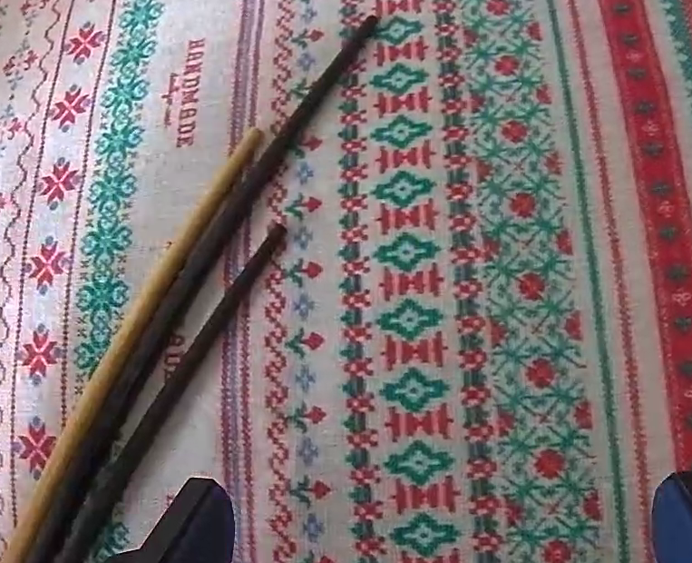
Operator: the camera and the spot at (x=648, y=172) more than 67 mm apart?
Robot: yes
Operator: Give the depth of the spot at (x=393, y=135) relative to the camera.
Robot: 186 mm
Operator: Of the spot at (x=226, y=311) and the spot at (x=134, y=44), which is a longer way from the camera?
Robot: the spot at (x=134, y=44)
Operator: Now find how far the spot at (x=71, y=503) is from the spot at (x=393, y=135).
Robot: 142 mm
